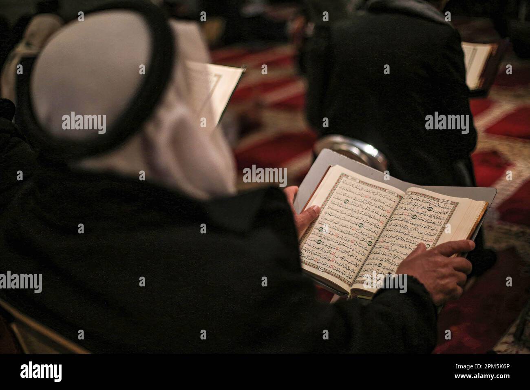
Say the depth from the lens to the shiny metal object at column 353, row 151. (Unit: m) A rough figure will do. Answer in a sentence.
From where the picture was taken, the shiny metal object at column 353, row 151 is about 1.24 m away.
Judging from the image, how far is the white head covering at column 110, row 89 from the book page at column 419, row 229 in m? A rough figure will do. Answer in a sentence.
The direct distance between the white head covering at column 110, row 89 and the book page at column 419, row 229 works out to 0.48 m.
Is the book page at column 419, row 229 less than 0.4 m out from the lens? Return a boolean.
False
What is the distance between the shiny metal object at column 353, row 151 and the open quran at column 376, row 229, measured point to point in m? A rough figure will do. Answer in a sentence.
A straight line from the shiny metal object at column 353, row 151 to the open quran at column 376, row 229 would be 0.32 m long.
